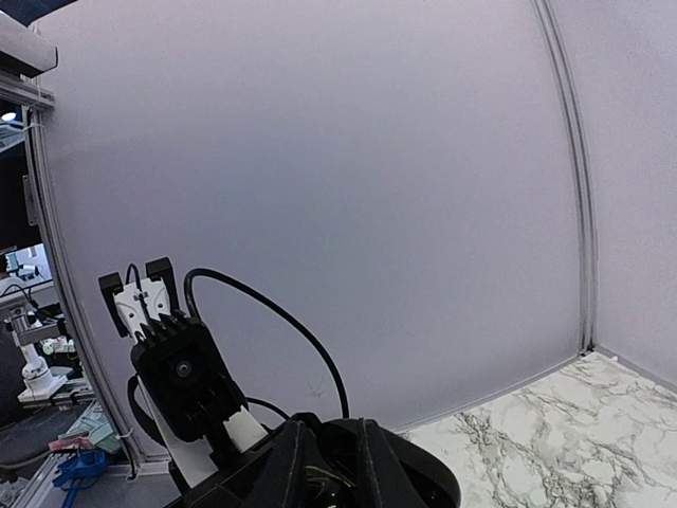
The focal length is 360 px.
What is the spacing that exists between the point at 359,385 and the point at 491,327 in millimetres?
285

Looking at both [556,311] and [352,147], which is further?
[556,311]

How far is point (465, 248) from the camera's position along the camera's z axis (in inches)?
24.96

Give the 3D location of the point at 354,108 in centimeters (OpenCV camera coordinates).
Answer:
(4.2, -23.7, 57.1)

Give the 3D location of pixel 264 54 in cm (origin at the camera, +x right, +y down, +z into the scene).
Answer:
(-10.6, -32.6, 53.7)

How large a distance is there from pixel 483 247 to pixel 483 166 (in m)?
0.149

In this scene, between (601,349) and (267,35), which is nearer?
(267,35)

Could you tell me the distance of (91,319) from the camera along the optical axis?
562 mm

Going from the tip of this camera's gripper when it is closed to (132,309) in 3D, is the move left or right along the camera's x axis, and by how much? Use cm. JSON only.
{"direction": "left", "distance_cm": 21.4}

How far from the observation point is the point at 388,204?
0.603 m

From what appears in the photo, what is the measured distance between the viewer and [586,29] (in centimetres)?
49.4

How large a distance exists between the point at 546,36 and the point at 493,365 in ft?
2.349

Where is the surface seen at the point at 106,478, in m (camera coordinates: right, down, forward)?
(-0.447, 0.454, 0.537)

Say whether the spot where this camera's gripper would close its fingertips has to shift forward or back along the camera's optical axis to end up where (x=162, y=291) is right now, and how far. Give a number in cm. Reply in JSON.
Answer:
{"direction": "forward", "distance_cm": 28.6}

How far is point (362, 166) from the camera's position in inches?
23.14

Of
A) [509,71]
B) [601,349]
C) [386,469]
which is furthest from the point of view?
[601,349]

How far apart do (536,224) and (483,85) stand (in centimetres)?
29.3

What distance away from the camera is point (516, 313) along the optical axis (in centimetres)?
67.1

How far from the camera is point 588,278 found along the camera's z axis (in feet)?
2.204

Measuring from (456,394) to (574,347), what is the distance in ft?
1.089

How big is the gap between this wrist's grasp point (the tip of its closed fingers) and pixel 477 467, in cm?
50.6

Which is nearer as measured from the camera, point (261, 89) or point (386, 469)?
point (386, 469)

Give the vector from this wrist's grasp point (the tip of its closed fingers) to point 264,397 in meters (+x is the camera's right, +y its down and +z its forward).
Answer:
(-0.119, 0.213, 0.530)

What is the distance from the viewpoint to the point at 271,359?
61.5cm

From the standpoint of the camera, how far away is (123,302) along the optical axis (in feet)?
1.159

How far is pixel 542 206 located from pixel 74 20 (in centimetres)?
98.8

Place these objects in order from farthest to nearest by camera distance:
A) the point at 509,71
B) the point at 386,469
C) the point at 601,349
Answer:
the point at 601,349, the point at 509,71, the point at 386,469
